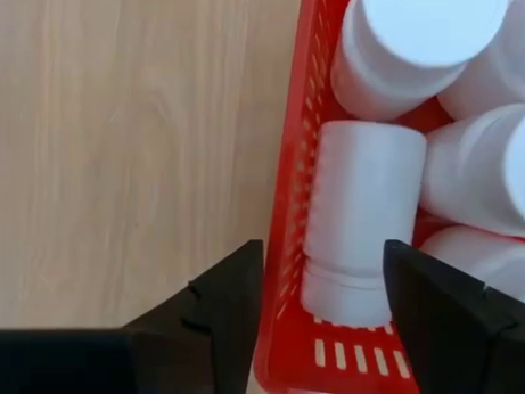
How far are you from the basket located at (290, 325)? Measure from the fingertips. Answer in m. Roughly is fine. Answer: From the end effector fingertips to the basket located at (290, 325) it is 0.03 metres.
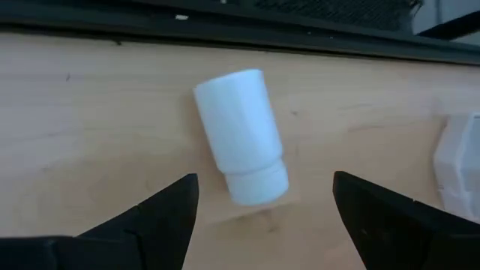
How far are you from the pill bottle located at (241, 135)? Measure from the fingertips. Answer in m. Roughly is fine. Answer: From the end effector fingertips to the pill bottle located at (241, 135) it is 0.03 metres.
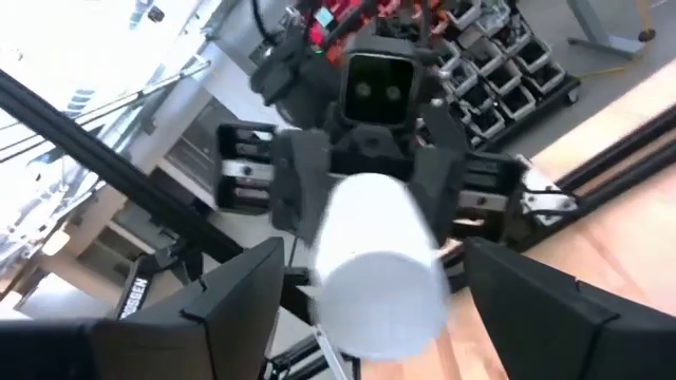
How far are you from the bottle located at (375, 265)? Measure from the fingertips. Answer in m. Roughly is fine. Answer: From the end effector fingertips to the bottle located at (375, 265) it is 0.03 metres.
